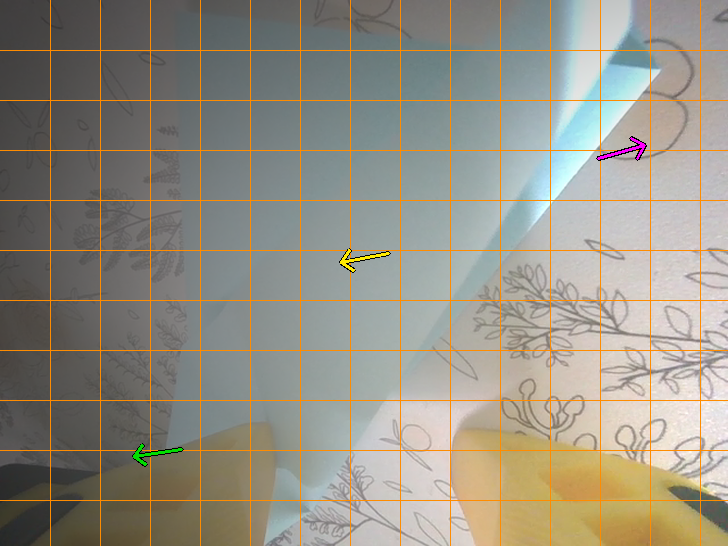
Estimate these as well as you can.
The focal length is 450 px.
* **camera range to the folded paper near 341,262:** 0.080 metres
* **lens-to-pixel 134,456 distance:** 0.150 metres
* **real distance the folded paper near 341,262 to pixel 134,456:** 0.121 metres
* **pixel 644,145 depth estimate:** 0.060 metres
